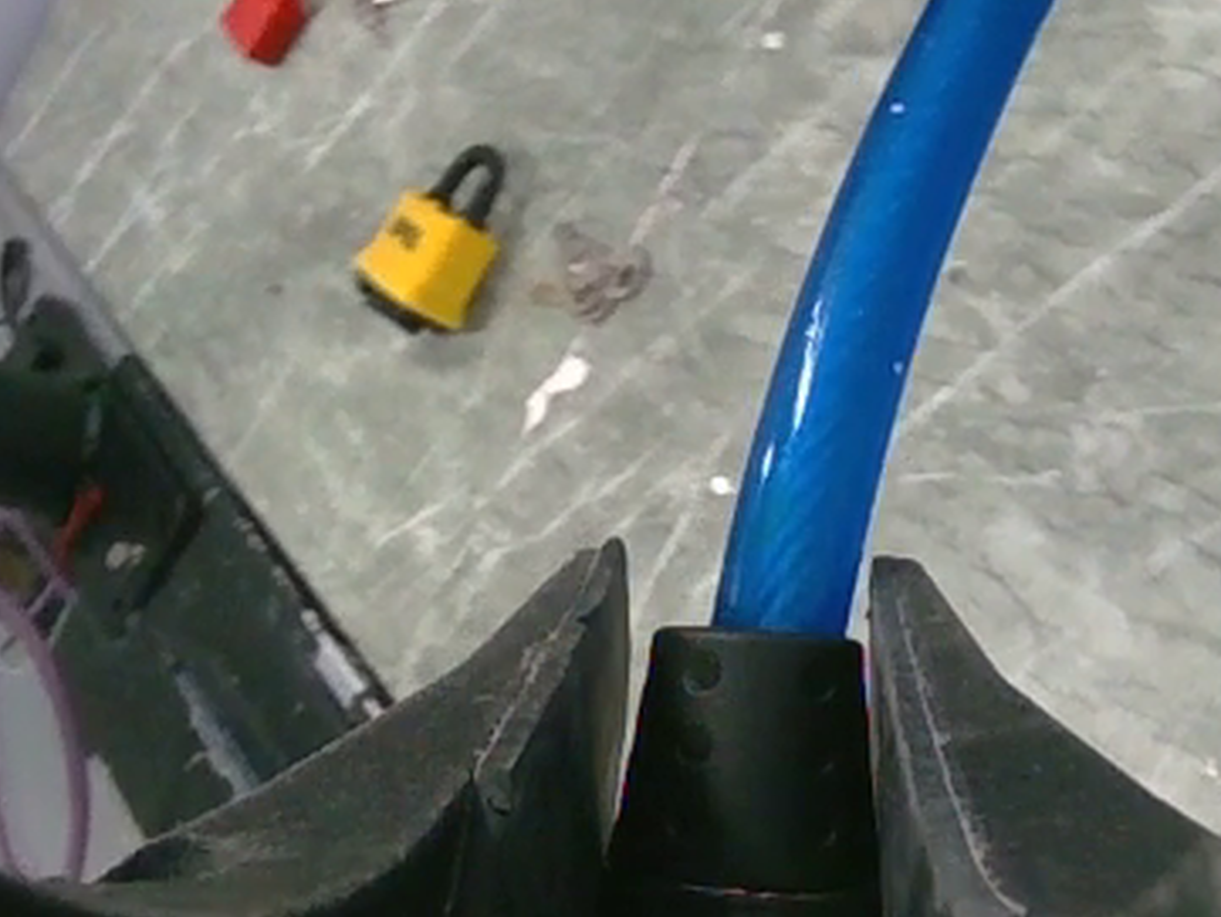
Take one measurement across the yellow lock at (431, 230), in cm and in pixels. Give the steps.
Actual span ≈ 4.1 cm
Opposite edges: (393, 213), (495, 259)
Span in pixels = √((495 - 393)² + (259 - 213)²) = 112 px
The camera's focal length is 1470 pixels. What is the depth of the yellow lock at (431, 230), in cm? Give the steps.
Depth = focal length · actual span / span in pixels = 1470 · 4.1 / 112 = 53.8 cm
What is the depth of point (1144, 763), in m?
0.341
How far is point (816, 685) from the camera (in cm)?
13.2
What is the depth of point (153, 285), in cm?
66.8
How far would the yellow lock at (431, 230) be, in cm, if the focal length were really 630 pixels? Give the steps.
Depth = focal length · actual span / span in pixels = 630 · 4.1 / 112 = 23.1 cm
